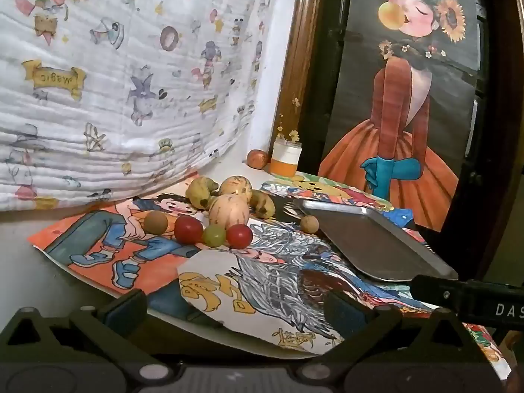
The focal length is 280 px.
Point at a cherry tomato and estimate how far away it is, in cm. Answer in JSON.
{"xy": [239, 236], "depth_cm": 30.6}
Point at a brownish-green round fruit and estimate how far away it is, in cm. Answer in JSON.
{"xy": [156, 222], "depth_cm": 29.9}
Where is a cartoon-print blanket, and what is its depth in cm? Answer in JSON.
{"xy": [82, 84], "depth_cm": 20.8}
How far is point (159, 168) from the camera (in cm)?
37.1
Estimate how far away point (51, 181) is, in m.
0.219
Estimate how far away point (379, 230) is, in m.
0.473
